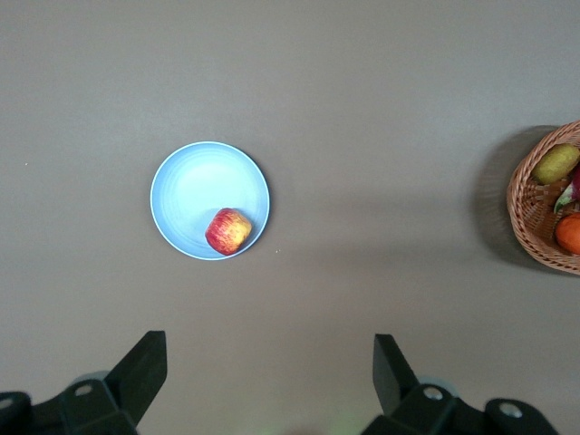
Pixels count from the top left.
**Question:** How far does the plated apple at (228, 231) sit to either side of the jaws in cm? Reply in plain English.
**Answer:** Close to 9 cm left.

**Question:** Am I supposed to move up or down in my camera frame to point at the plated apple at (228, 231)? Reply in plain English.
**Answer:** Looks like up.

**Question:** Along the gripper's pointing direction, would the plated apple at (228, 231) lie beyond a 20 cm advance? (Y/N)
**Answer:** Y

